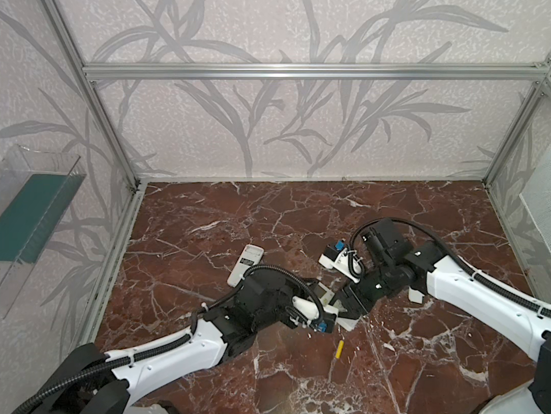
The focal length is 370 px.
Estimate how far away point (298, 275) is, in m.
1.022
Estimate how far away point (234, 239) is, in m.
1.104
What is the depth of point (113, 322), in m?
0.938
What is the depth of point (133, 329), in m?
0.924
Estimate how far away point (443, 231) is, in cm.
112.2
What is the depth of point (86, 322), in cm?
98.9
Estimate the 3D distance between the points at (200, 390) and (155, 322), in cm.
21.0
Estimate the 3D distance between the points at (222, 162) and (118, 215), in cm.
37.8
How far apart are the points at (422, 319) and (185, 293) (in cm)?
61.6
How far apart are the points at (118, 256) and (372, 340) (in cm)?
74.8
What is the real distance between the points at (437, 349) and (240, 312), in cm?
51.7
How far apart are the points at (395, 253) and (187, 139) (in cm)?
77.7
